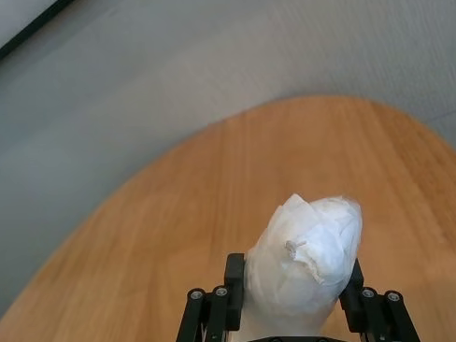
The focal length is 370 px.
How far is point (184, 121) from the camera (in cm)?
59.0
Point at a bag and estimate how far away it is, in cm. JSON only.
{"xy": [309, 243], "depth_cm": 12.7}
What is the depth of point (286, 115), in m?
0.471
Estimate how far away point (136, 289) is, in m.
0.381
